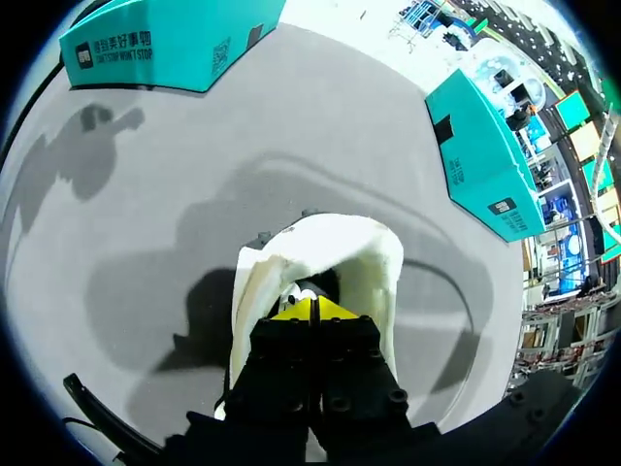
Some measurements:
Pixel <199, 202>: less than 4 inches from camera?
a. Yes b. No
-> b
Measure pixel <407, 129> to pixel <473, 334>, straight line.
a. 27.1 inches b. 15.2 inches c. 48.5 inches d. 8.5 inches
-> b
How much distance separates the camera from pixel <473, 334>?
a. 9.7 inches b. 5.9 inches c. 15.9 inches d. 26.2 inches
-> a
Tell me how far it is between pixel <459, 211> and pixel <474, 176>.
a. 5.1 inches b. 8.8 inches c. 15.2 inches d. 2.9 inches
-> d
